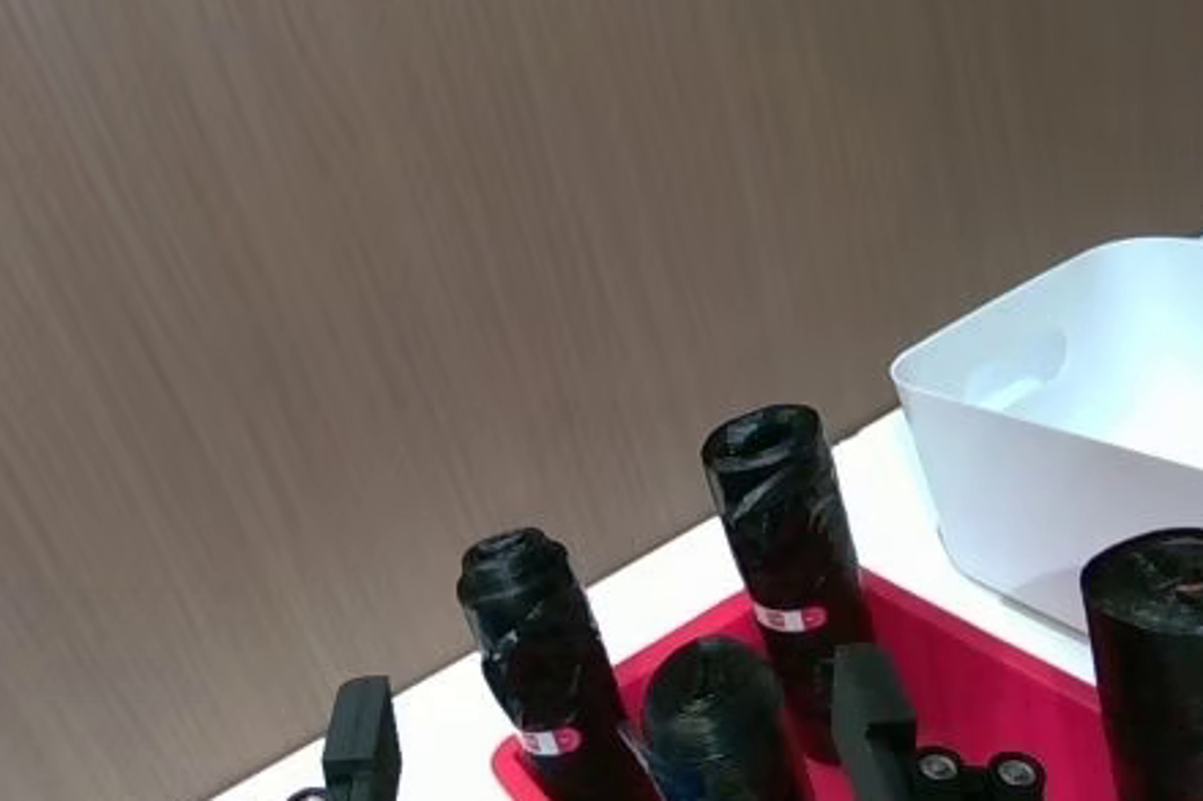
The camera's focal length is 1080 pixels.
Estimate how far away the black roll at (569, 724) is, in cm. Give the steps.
Physical span ≈ 3.7 cm
Endpoints: (521, 742), (618, 706)
Span in pixels = √((618 - 521)² + (742 - 706)²) = 103 px
Depth = focal length × physical span / span in pixels = 1080 × 3.7 / 103 = 38.8 cm
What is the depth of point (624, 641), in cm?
58.9
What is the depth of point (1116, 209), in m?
0.781
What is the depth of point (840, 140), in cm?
66.5
